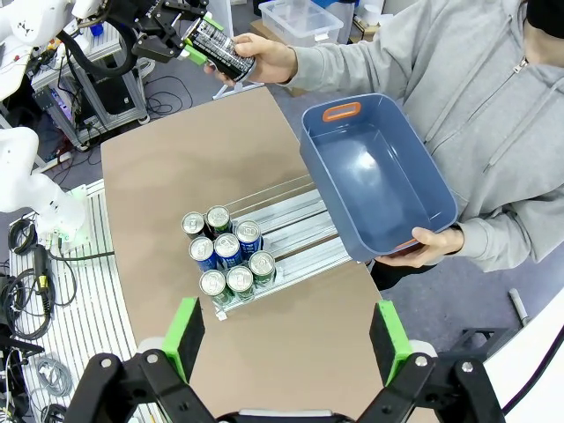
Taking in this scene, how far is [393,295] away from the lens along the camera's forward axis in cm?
161.2

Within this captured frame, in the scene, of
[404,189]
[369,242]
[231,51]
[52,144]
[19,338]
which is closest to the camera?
[231,51]

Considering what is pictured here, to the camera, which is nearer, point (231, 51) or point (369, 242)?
point (231, 51)

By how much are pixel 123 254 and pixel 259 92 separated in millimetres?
664

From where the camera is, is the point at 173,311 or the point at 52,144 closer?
the point at 173,311

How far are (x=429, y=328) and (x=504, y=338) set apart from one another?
48.0 cm

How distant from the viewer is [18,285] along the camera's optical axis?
32.25 inches

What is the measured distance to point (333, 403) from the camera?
0.627m

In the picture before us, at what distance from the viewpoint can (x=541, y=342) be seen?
2.170ft

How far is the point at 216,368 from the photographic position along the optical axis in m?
0.659

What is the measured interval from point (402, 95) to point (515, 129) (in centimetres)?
30.3

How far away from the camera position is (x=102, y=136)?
196.5 centimetres

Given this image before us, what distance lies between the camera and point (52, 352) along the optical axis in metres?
0.758

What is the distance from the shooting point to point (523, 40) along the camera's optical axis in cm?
32.9

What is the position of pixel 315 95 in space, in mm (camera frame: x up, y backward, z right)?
(900, -2180, 251)

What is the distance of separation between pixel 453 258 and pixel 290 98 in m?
1.538

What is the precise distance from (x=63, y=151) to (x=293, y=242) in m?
2.086

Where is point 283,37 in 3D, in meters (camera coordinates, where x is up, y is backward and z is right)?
(1.188, -1.838, 0.018)

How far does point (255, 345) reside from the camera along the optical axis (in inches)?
26.92

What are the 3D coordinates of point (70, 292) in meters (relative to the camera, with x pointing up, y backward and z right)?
(-0.234, -0.845, -0.674)

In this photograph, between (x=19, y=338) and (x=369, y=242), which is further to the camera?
(x=19, y=338)

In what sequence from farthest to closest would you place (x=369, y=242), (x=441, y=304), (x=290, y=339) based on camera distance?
(x=441, y=304), (x=290, y=339), (x=369, y=242)

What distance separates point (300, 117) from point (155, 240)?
1572 millimetres
